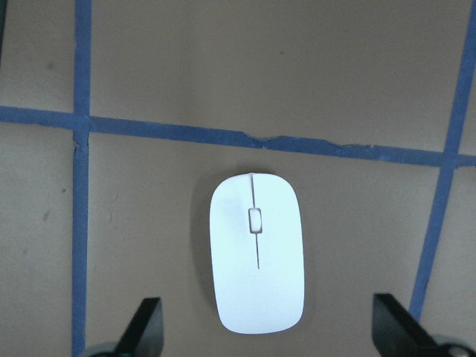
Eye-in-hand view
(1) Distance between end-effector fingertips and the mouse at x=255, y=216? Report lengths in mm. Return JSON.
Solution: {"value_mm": 60}
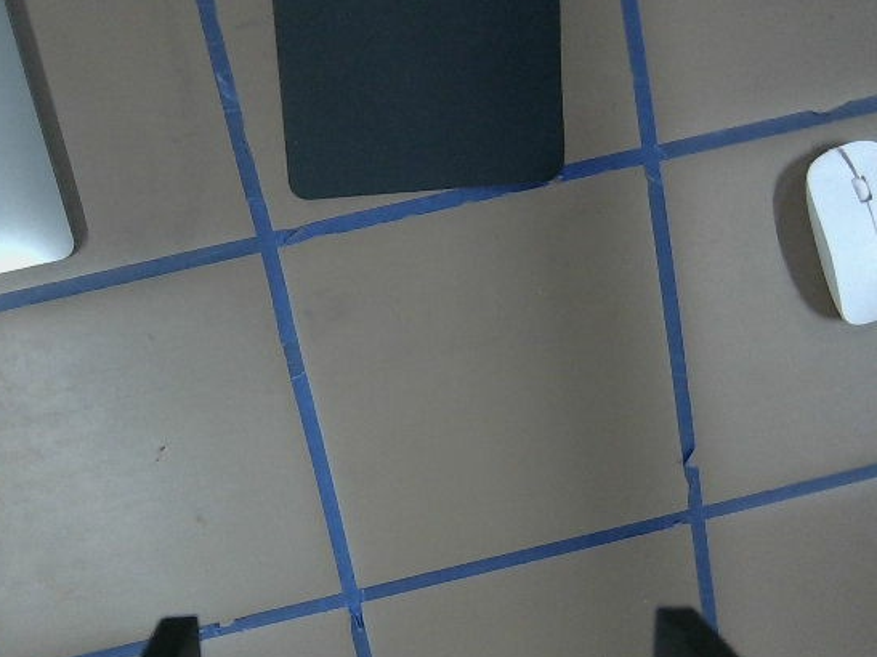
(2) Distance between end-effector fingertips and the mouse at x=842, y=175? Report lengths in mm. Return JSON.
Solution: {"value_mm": 429}
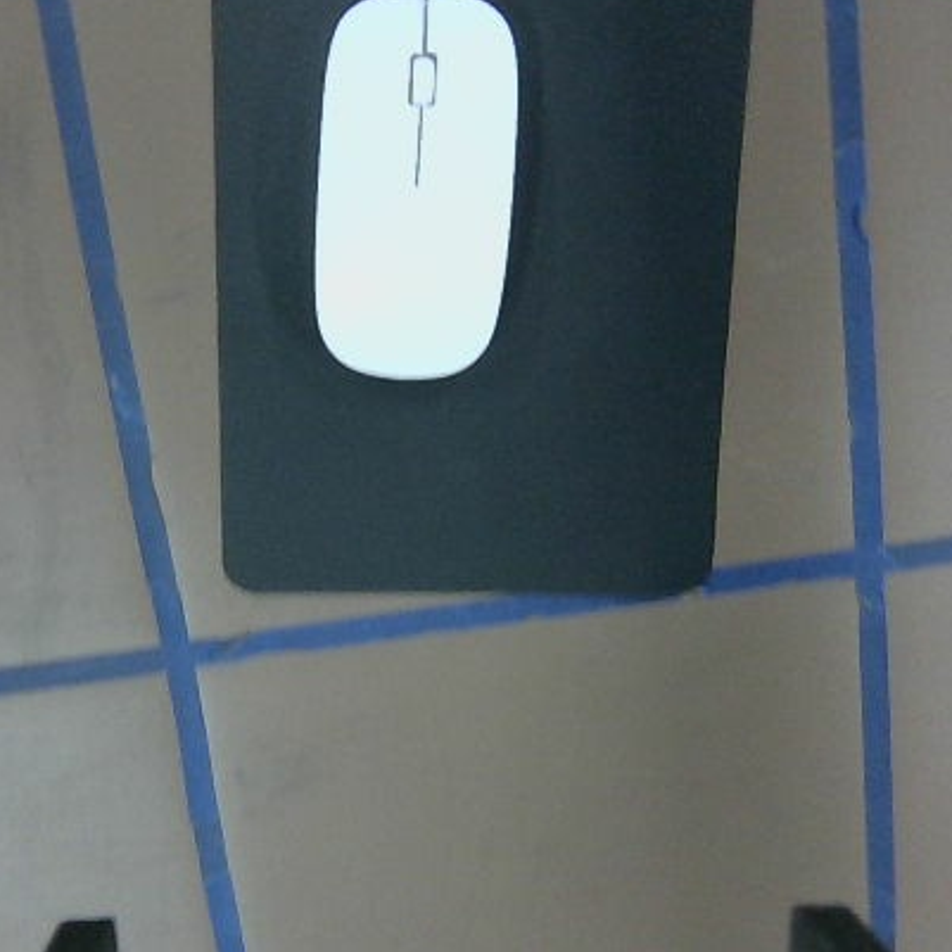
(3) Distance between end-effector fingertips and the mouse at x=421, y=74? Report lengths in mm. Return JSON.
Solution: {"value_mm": 260}
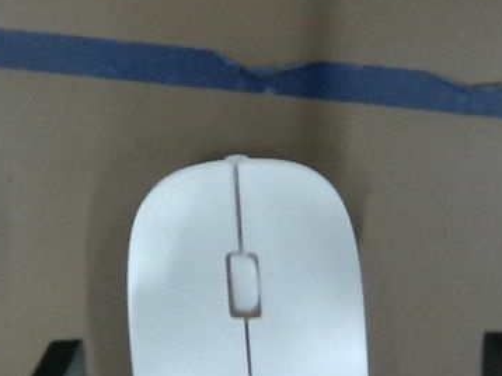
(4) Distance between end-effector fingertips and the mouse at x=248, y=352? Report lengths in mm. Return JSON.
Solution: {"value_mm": 10}
